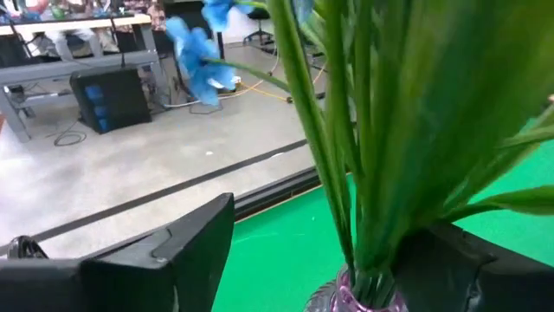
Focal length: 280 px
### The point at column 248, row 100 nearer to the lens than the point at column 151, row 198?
No

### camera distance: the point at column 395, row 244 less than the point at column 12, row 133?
Yes

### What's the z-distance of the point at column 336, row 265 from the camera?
Roughly 0.27 meters.

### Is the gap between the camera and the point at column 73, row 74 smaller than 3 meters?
Yes

